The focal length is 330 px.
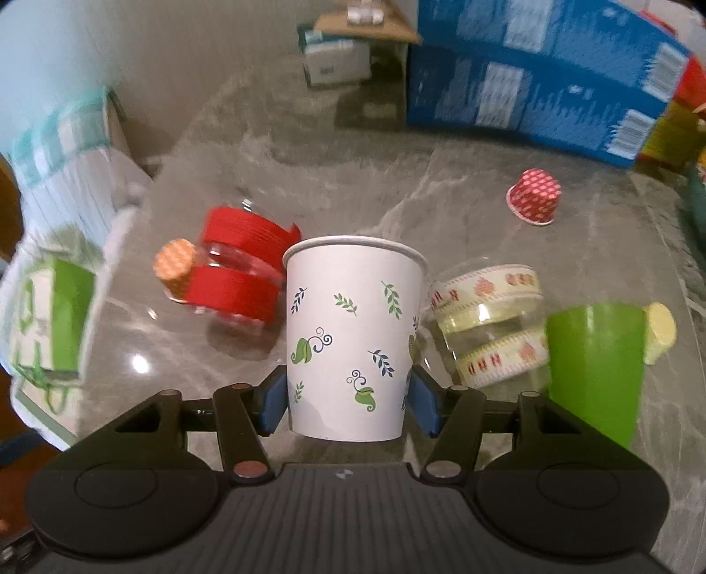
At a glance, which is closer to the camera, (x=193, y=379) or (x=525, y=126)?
(x=193, y=379)

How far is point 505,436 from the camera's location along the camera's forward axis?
180 mm

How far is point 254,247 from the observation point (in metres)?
0.181

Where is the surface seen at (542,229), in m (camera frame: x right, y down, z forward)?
(0.173, -0.059, 0.253)

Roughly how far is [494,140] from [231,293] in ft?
1.031

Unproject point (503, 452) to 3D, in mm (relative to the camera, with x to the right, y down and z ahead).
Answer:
(97, 99, 174)

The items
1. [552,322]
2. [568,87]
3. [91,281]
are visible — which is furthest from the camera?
[91,281]

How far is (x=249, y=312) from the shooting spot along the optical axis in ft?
0.596

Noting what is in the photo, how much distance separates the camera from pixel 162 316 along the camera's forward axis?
0.784ft

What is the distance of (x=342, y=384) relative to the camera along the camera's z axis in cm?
11.4

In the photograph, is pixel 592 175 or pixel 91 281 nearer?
pixel 592 175

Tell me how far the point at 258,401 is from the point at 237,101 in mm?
438

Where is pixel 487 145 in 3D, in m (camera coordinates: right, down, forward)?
(0.149, -0.162, 0.306)

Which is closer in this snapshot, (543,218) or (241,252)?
(241,252)

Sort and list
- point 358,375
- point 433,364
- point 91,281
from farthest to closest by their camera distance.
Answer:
point 91,281 → point 433,364 → point 358,375

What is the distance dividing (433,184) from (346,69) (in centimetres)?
22.6

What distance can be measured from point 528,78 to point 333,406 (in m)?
0.335

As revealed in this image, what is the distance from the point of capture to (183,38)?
0.392 metres

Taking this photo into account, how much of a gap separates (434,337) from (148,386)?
8.53 inches

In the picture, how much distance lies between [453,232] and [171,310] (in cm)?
23.9

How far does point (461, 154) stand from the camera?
30.0 centimetres

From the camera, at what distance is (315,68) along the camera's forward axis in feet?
1.158

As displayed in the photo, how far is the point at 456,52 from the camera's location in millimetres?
230
